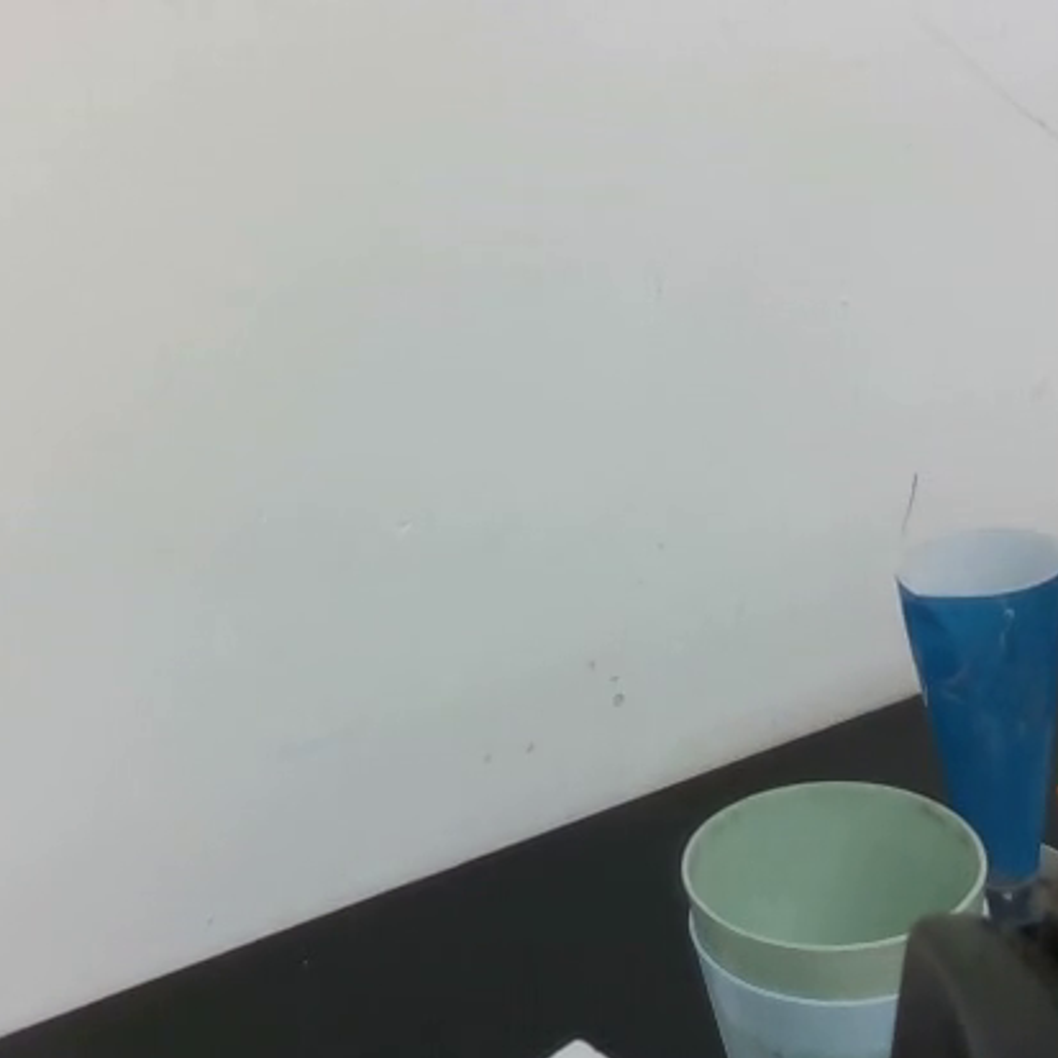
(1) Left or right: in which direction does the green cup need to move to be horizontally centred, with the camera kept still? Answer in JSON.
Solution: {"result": "left"}
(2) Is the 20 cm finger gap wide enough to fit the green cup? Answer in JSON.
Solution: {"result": true}
